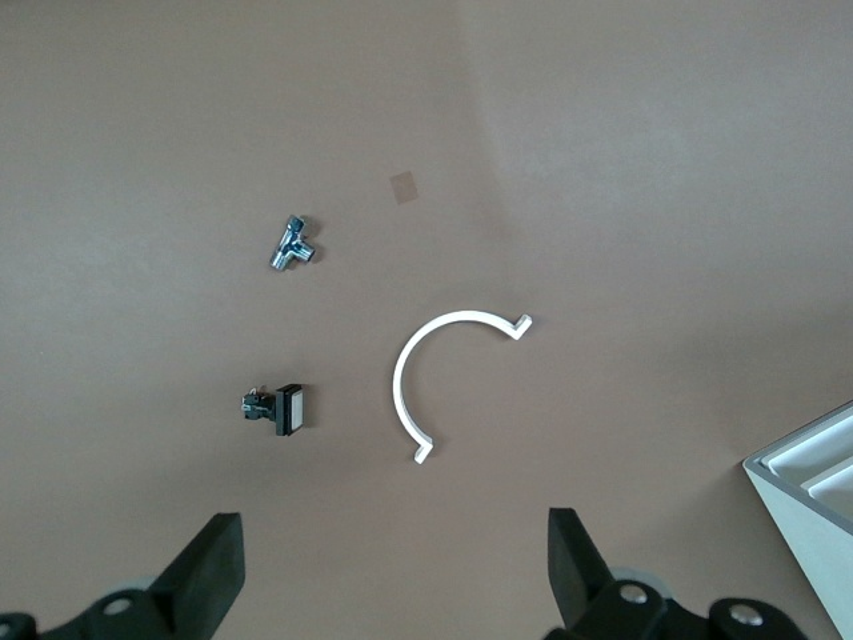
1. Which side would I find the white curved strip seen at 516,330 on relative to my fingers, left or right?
right
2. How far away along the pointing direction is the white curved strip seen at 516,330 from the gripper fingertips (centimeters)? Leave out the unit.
38.6
